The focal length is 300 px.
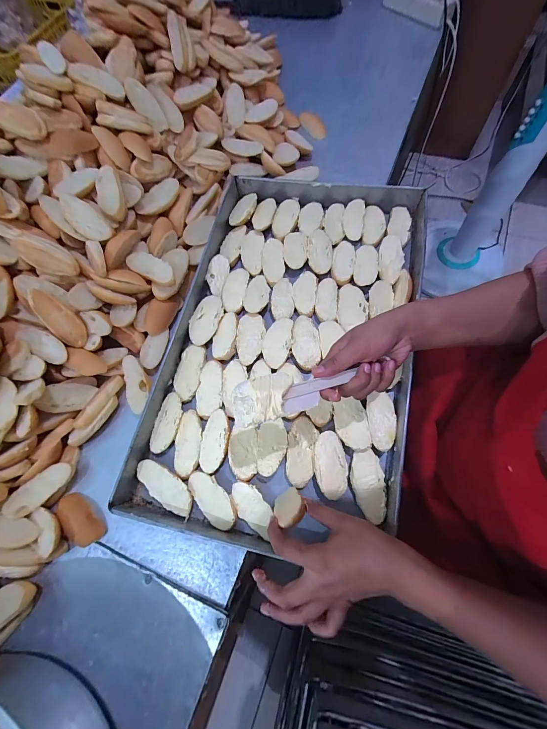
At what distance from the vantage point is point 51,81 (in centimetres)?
56.1

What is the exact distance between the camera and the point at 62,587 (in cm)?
40.8

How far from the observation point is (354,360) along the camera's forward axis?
0.33m

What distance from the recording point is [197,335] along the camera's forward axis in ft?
1.65

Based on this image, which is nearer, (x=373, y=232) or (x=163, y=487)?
(x=163, y=487)

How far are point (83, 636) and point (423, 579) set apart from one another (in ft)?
1.38

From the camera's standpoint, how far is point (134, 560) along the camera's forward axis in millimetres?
410

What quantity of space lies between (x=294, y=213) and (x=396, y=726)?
0.77 meters

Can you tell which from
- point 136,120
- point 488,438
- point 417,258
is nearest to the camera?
point 488,438

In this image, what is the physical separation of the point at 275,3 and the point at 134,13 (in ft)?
1.69

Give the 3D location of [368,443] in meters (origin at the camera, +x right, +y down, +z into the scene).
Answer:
(0.131, 0.108, 0.405)

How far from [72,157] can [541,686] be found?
0.91m

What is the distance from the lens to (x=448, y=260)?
119.5cm

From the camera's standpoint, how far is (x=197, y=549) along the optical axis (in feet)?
1.34

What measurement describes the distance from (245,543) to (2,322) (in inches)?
19.59

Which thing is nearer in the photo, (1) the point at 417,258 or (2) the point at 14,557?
(2) the point at 14,557

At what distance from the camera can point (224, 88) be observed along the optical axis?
0.70 meters

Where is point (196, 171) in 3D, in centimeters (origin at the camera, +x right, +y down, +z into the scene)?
(-15.3, -38.5, 60.4)

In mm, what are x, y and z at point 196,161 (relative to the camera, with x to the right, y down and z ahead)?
(-151, -402, 597)

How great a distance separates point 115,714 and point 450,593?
410mm

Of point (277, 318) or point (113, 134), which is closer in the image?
point (277, 318)

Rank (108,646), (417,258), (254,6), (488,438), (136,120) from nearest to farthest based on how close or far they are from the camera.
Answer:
(488,438) → (108,646) → (417,258) → (136,120) → (254,6)

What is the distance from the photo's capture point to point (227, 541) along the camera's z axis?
0.36 metres
